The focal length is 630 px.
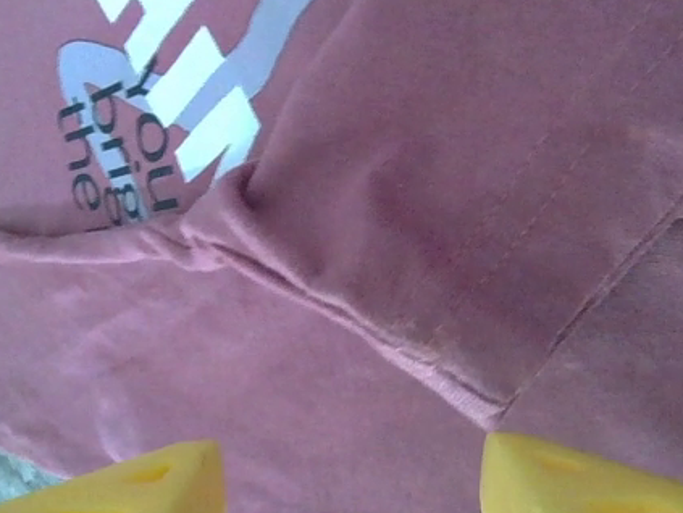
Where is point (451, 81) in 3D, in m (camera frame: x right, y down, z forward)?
(0.018, -0.029, 0.102)

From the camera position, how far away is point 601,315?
0.356 feet

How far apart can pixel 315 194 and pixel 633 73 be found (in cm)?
5.6

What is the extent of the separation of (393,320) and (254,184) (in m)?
0.037

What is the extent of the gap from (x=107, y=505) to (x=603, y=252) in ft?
0.258

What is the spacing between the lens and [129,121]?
0.180 m

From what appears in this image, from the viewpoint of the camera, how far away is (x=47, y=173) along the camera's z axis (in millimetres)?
219

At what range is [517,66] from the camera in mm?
98

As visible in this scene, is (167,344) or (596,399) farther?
(167,344)

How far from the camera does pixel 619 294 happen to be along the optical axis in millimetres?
104

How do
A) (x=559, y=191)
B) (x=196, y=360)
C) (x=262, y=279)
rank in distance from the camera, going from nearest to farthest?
(x=559, y=191) < (x=262, y=279) < (x=196, y=360)

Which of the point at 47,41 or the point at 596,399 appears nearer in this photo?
the point at 596,399

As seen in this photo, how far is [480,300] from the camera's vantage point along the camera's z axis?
108mm

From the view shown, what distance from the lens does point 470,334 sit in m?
0.110

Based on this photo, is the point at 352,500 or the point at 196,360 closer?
the point at 352,500

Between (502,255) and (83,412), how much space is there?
0.192 metres

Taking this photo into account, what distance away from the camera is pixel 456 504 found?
0.456ft

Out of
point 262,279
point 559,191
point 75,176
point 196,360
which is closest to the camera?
point 559,191

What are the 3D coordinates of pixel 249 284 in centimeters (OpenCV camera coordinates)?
(-2.4, 0.7, 16.2)

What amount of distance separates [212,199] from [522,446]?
0.240 feet

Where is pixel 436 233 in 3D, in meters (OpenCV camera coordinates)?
(0.016, -0.004, 0.108)

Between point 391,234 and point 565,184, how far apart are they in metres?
0.030

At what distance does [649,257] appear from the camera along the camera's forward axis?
101mm
